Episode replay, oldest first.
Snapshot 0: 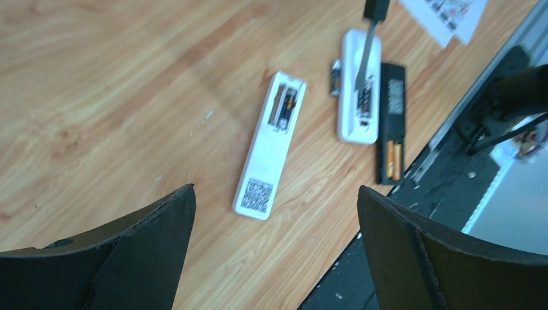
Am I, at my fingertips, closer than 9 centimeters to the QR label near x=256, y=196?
No
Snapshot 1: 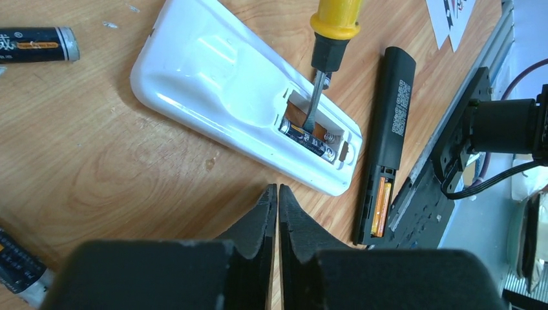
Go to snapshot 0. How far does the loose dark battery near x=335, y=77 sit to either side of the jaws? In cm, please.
Right: 6.6 centimeters
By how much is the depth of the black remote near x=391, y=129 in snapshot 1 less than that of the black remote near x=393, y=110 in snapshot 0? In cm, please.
12.9 centimeters
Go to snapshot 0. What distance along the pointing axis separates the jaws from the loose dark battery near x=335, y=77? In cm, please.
About 19.6 centimeters
